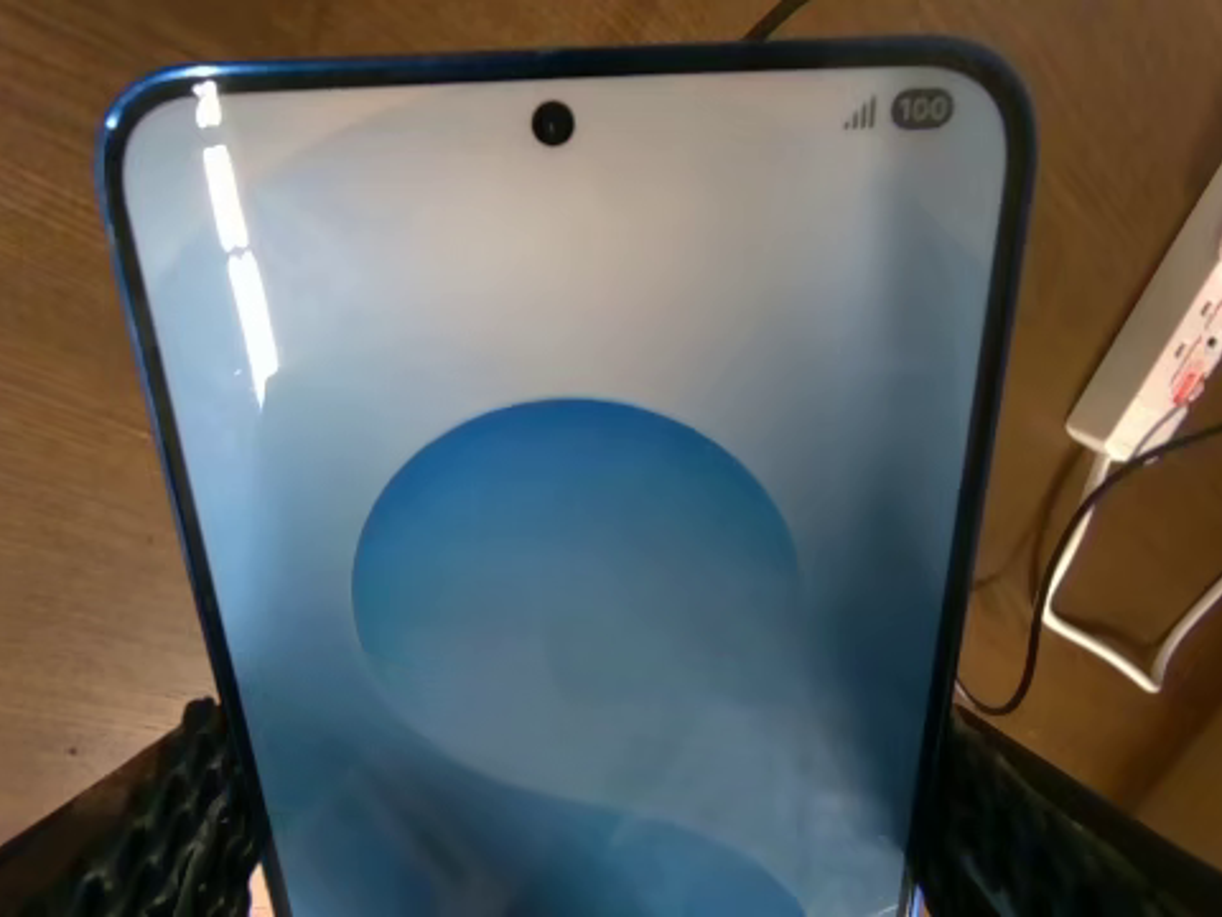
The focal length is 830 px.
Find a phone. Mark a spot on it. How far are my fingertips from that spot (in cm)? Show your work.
Where the fingertips would meet: pixel (586, 753), depth ≈ 9.5 cm
Phone: pixel (568, 301), depth ≈ 6.9 cm
Forward = object depth - fingertip depth = 6.9 - 9.5 = -2.6 cm
Right of the fingertips ≈ -0.1 cm
Down from the fingertips ≈ -4.7 cm
Straight-line distance = √(forward² + right² + down²) = √((-2.6)² + (-0.1)² + (-4.7)²) = 5.4 cm
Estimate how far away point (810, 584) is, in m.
0.077
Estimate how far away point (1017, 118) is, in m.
0.062
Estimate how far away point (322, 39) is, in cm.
21.6
